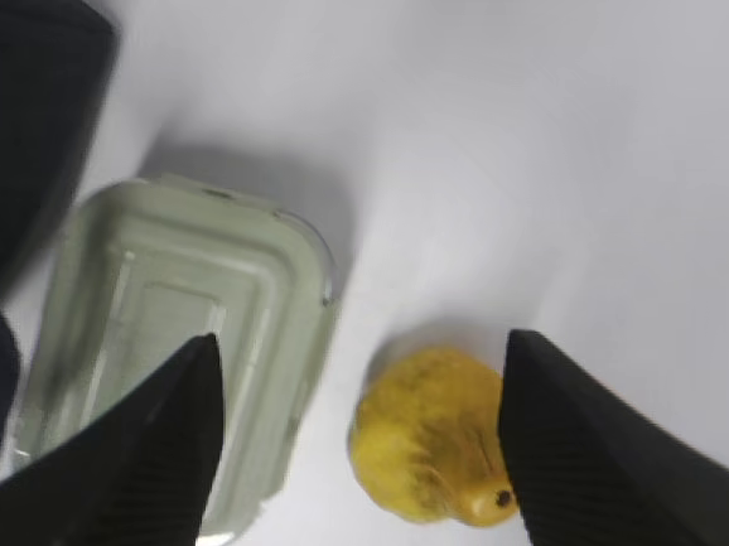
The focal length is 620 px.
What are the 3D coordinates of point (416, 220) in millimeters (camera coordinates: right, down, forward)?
(24, -25, 286)

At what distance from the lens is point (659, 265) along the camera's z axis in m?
0.283

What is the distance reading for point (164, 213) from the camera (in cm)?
22.5

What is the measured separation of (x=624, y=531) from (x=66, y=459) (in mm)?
67

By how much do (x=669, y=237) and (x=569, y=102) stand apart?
76mm

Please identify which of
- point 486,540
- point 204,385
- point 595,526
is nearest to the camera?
point 595,526

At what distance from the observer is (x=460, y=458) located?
228 mm

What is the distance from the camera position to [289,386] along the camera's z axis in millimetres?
241

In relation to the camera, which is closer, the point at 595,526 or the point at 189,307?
the point at 595,526

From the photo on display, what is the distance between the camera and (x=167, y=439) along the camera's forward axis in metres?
0.091

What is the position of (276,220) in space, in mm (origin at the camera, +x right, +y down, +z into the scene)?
(-33, -20, 229)

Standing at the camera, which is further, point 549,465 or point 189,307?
point 189,307

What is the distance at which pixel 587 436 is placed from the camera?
0.084m

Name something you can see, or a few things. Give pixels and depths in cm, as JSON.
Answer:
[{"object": "sage-green lunch box", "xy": [174, 333], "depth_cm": 23.2}, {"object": "yellow pear", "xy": [426, 438], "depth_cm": 23.8}]

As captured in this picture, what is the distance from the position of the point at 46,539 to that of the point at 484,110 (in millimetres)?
252

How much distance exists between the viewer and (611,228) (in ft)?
0.925

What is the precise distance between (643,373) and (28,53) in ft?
0.989

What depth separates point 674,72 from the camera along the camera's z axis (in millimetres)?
271
